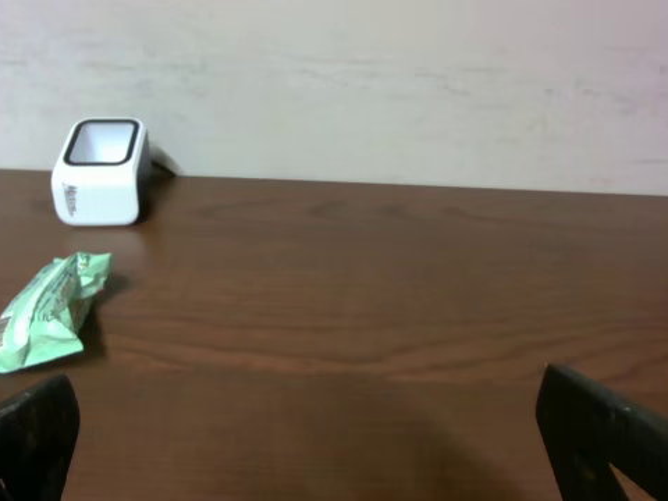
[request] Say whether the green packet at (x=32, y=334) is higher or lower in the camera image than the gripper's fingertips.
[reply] higher
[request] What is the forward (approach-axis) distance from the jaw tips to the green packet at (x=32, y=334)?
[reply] approx. 174mm
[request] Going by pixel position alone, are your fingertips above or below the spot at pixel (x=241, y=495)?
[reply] above
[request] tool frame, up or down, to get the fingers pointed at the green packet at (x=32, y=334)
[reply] down
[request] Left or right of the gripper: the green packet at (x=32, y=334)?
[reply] left
